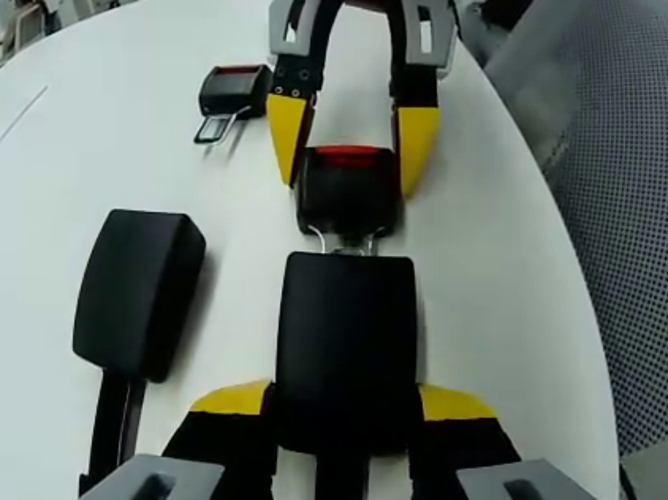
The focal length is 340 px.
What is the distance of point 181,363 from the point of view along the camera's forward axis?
0.14 meters

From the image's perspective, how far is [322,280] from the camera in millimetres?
125

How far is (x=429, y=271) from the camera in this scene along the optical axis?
16.3 centimetres

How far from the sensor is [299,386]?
10.9 cm

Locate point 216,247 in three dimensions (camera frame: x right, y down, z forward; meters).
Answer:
(-0.062, -0.001, 0.168)

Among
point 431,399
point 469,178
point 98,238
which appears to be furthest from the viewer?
point 469,178

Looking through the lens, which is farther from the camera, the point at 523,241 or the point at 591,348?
the point at 523,241

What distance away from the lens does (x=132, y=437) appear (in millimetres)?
112

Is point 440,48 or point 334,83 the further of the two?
point 334,83

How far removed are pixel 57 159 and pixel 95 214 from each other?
106 mm

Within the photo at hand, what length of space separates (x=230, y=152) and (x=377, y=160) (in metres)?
0.10

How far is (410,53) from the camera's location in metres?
0.15

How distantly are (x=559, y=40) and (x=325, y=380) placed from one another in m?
0.30

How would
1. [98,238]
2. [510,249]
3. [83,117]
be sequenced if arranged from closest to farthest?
[98,238]
[510,249]
[83,117]

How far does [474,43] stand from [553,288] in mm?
888

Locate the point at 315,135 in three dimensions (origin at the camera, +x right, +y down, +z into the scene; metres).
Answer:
(-0.012, -0.077, 0.216)

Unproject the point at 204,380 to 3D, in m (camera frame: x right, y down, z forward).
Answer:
(-0.056, 0.058, 0.132)

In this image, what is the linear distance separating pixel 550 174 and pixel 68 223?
358 mm

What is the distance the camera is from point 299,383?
4.32 inches

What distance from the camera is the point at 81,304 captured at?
0.12 meters

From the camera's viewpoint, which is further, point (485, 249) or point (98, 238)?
point (485, 249)

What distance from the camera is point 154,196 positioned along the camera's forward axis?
187mm

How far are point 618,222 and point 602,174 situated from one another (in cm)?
3.6
